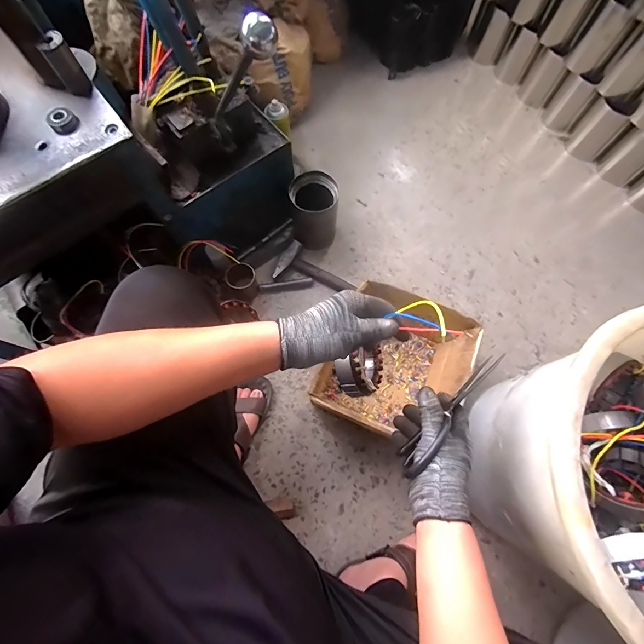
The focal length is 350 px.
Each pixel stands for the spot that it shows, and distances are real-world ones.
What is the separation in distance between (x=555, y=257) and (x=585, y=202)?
294mm

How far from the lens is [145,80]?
0.64 metres

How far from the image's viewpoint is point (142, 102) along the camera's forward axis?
635 millimetres

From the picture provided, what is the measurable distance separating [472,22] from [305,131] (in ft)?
2.24

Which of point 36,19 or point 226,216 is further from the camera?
point 226,216

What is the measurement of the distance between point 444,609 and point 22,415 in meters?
0.40

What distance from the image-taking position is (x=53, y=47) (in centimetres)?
49.6

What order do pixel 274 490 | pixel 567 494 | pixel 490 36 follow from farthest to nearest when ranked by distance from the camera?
pixel 490 36 > pixel 274 490 > pixel 567 494

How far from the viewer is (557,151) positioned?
1122mm

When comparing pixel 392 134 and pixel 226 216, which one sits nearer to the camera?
pixel 226 216

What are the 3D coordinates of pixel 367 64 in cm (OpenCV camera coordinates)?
(15.6, -88.9, 119.3)

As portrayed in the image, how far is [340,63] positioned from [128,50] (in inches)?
30.78

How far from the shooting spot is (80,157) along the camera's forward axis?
1.699 ft

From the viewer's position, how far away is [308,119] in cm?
109.4

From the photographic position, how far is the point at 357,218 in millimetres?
1001

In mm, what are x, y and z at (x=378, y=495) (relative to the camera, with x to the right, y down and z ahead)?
(126, 391, 778)

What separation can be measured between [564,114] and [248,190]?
1019 mm

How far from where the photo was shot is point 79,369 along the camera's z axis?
31.8 cm

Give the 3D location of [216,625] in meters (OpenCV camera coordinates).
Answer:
(-0.081, 0.231, 0.263)

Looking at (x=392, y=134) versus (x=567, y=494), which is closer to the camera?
(x=567, y=494)

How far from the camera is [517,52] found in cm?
109.8

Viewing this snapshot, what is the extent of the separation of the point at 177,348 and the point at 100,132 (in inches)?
16.10

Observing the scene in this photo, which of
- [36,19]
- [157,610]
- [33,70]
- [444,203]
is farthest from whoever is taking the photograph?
[444,203]
